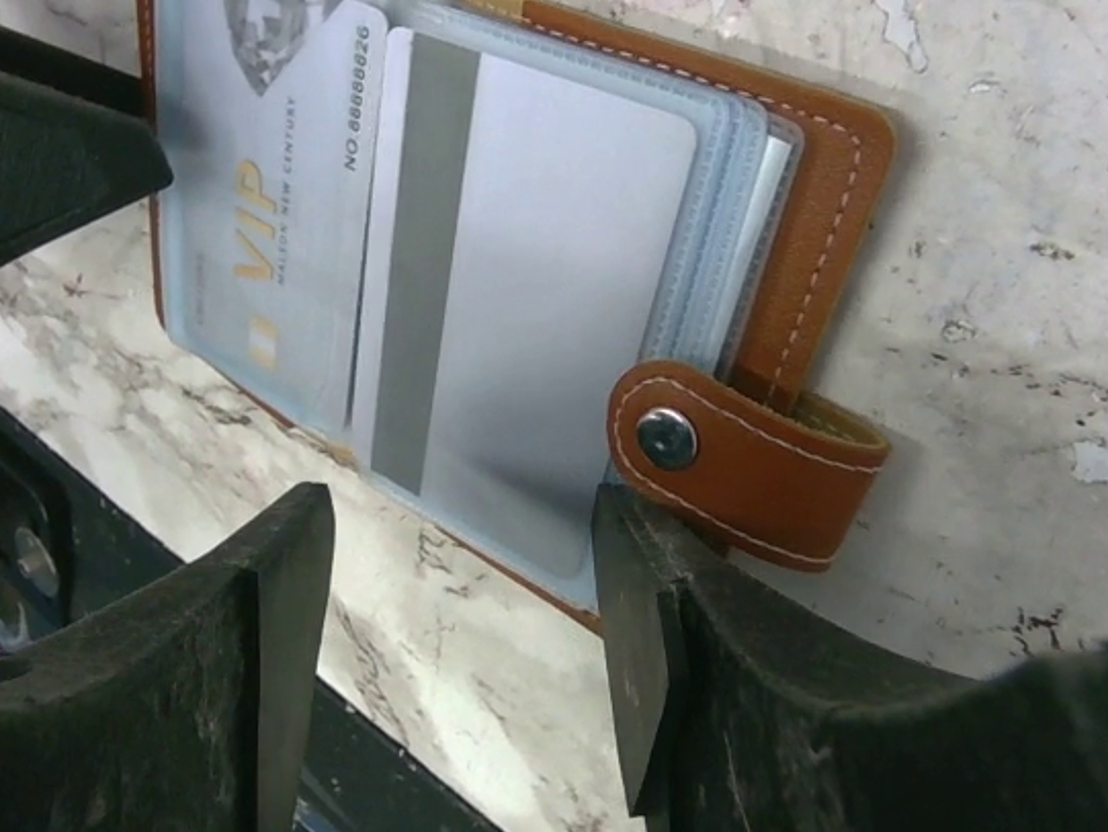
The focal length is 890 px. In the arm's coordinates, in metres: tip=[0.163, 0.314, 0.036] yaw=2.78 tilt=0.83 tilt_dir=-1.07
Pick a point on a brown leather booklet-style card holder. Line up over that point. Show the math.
Brown leather booklet-style card holder: at (738, 447)
Where the gripper would land: (520, 472)
Offset right in the picture ≈ 0.042 m
Offset up in the picture ≈ 0.019 m
Picture right, in the arm's axes = (cos(yaw), sin(yaw)) = (cos(2.78), sin(2.78)) = (-0.935, 0.354)
Picture up, in the arm's axes = (-sin(yaw), cos(yaw)) = (-0.354, -0.935)
Move = offset right * picture right + offset up * picture up = 0.042 * (-0.935, 0.354) + 0.019 * (-0.354, -0.935) = (-0.046, -0.003) m
Target = tip + move = (0.163, 0.314) + (-0.046, -0.003) = (0.117, 0.311) m
Distance to move = sqrt((-0.046)^2 + (-0.003)^2) = 0.046 m
Lined up before moving (within 0.02 m)? 0.046 >= 0.02, so no
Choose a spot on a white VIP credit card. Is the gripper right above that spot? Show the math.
White VIP credit card: at (533, 167)
Where the gripper would land: (520, 472)
Offset right in the picture ≈ 0.003 m
Offset up in the picture ≈ 0.055 m
Picture right, in the arm's axes = (cos(yaw), sin(yaw)) = (cos(2.78), sin(2.78)) = (-0.935, 0.354)
Picture up, in the arm's axes = (-sin(yaw), cos(yaw)) = (-0.354, -0.935)
Move = offset right * picture right + offset up * picture up = 0.003 * (-0.935, 0.354) + 0.055 * (-0.354, -0.935) = (-0.022, -0.050) m
Target = tip + move = (0.163, 0.314) + (-0.022, -0.050) = (0.141, 0.264) m
Distance to move = sqrt((-0.022)^2 + (-0.050)^2) = 0.055 m
Lined up (within 0.02 m)? 0.055 >= 0.02, so no
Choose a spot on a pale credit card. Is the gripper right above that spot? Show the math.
Pale credit card: at (267, 111)
Where the gripper would land: (520, 472)
Offset right in the picture ≈ -0.059 m
Offset up in the picture ≈ 0.060 m
Picture right, in the arm's axes = (cos(yaw), sin(yaw)) = (cos(2.78), sin(2.78)) = (-0.935, 0.354)
Picture up, in the arm's axes = (-sin(yaw), cos(yaw)) = (-0.354, -0.935)
Move = offset right * picture right + offset up * picture up = -0.059 * (-0.935, 0.354) + 0.060 * (-0.354, -0.935) = (0.034, -0.077) m
Target = tip + move = (0.163, 0.314) + (0.034, -0.077) = (0.197, 0.237) m
Distance to move = sqrt(0.034^2 + (-0.077)^2) = 0.084 m
Lined up (within 0.02 m)? 0.084 >= 0.02, so no
